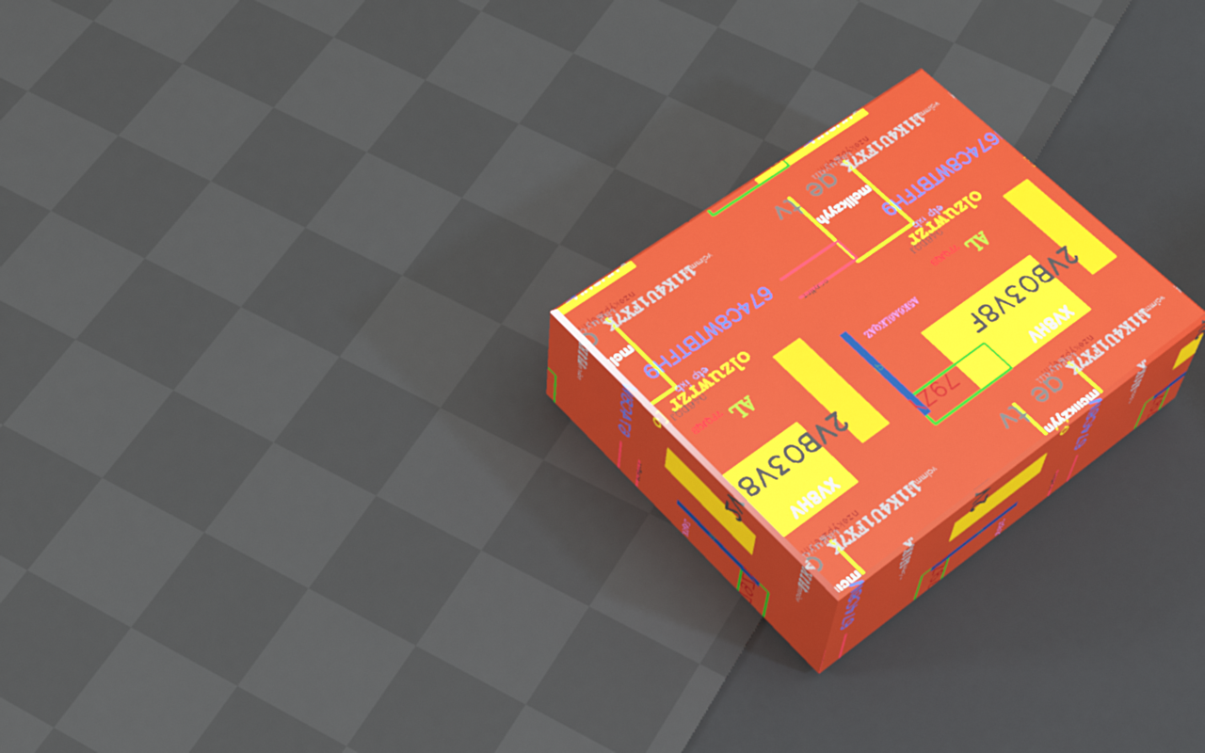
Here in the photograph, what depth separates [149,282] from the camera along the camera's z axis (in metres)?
0.441

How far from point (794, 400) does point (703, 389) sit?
1.5 cm

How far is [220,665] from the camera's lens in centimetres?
39.8

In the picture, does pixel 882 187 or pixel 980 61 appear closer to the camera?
pixel 882 187

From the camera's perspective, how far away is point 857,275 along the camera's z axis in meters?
0.415

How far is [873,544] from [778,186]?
0.243 ft

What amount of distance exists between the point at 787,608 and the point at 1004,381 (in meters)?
0.053

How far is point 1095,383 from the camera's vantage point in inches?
15.93

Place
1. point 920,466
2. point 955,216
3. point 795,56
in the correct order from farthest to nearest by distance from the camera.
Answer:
point 795,56 → point 955,216 → point 920,466

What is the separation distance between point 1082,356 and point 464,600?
0.113m

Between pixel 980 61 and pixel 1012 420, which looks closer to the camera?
pixel 1012 420

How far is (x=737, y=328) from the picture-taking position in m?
0.408

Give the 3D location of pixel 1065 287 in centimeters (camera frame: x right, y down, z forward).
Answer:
(8.0, -1.5, 41.6)

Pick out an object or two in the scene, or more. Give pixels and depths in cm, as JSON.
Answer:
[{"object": "box", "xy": [869, 362], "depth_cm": 40.5}]

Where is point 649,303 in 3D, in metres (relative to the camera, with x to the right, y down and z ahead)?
(0.008, -0.013, 0.410)

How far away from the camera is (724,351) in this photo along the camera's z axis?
1.328 feet

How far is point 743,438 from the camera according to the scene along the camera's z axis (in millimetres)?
395

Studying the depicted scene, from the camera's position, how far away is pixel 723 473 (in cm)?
39.1
